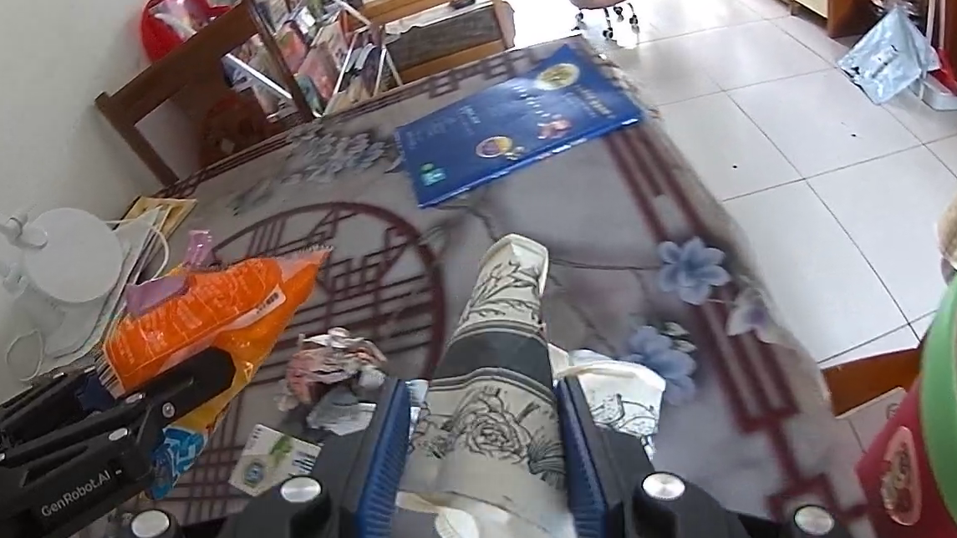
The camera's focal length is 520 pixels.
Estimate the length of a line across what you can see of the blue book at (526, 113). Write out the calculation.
Real span ≈ 26.7 cm
Opposite edges: (400, 165), (611, 79)
Apparent span = √((611 − 400)² + (165 − 79)²) = 228 px
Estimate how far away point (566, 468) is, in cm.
10.0
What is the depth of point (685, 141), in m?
1.65
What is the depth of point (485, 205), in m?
0.50
